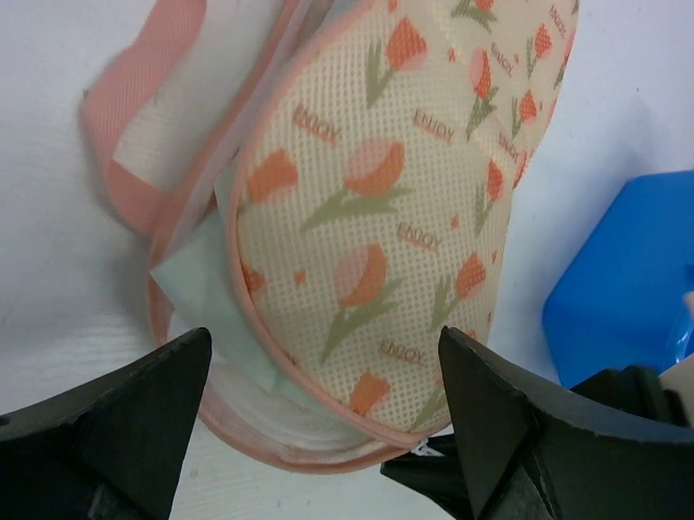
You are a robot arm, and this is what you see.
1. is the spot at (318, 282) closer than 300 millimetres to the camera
Yep.
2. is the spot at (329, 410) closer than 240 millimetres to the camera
Yep.
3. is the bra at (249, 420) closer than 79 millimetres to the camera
Nope.
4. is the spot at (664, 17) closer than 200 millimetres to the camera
Nope.
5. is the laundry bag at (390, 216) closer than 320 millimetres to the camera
Yep.
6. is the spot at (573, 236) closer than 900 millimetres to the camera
Yep.
